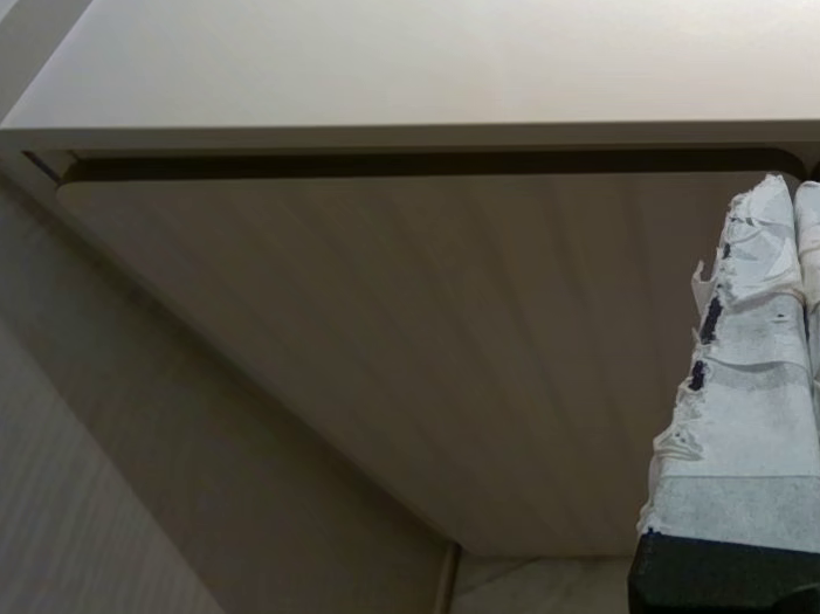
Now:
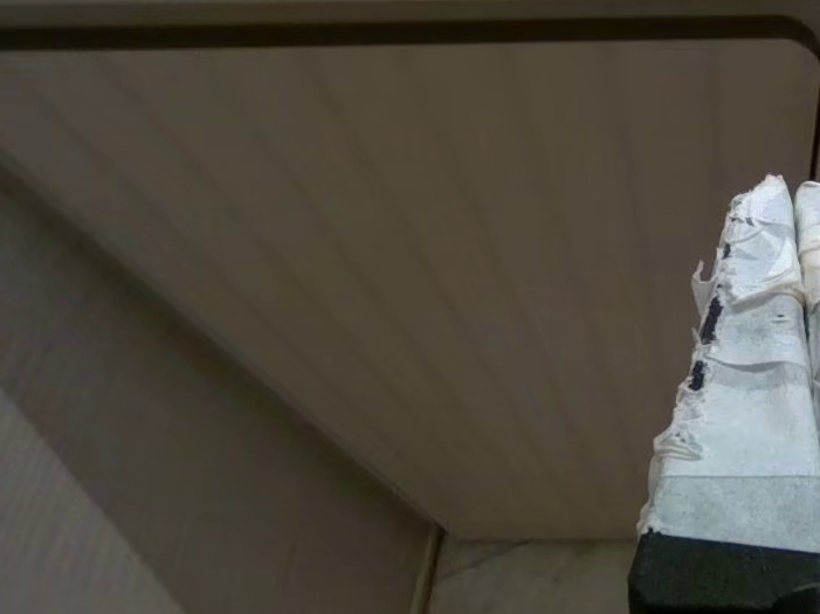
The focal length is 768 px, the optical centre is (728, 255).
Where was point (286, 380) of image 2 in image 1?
[329, 422]
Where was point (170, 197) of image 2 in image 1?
[248, 281]
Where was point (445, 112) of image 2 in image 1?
[490, 221]
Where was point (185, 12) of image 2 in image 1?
[279, 148]
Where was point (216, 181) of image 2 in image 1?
[290, 270]
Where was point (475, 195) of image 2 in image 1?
[511, 281]
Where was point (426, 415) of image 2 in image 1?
[453, 450]
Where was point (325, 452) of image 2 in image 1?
[357, 479]
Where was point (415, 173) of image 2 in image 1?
[462, 265]
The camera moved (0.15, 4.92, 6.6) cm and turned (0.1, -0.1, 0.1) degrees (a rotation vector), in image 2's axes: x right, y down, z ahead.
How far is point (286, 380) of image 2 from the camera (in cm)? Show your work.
Match in image 1: (329, 422)
Lens distortion: small
Without the rotation = (329, 422) rotated by (-0.1, 0.1, -0.1) degrees = (331, 424)
Disparity in x = 331 − 286 = 45 px
Pixels from centre = 331 − 728 = -397 px
Depth = (focal length × move right − pixels from centre × move ahead) / disparity = (768 × 0.15 − (-397) × 6.6) / 45 = (115.2 − (-2620.2)) / 45 = 2735.4 / 45 = 60.8 cm
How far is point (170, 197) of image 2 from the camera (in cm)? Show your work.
Match in image 1: (248, 281)
Lens distortion: small
Without the rotation = (248, 281) rotated by (-0.1, 0.1, -0.1) degrees = (250, 283)
Disparity in y = 283 − 197 = 86 px
Pixels from centre = 283 − 255 = 28 px
Depth = (focal length × move down − pixels from centre × move ahead) / disparity = (768 × 4.92 − 28 × 6.6) / 86 = (3778.56 − 184.8) / 86 = 3593.76 / 86 = 41.8 cm
